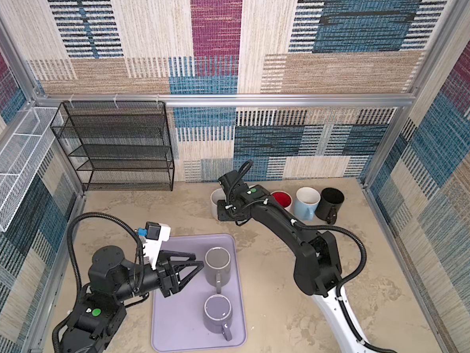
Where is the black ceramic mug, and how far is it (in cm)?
(331, 198), 104.5 cm
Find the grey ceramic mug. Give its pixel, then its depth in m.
(217, 259), 0.881 m
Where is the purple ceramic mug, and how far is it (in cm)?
(217, 319), 79.5 cm
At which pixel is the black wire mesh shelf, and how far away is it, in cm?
(111, 145), 112.1 cm
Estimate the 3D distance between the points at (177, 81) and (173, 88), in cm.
2.7
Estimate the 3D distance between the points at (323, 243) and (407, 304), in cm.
46.7
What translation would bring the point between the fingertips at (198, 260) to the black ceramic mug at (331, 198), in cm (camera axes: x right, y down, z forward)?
44.6, -15.6, 37.1
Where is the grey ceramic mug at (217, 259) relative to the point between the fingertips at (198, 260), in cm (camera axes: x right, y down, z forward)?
4.7, 2.8, 20.7
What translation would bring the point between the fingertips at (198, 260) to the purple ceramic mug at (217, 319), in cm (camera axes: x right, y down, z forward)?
4.5, 17.5, 12.0
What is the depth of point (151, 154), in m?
1.159
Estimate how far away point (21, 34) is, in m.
0.820
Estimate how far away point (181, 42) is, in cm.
84.0
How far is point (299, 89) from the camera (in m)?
0.968
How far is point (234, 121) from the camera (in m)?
1.057
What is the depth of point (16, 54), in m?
0.839
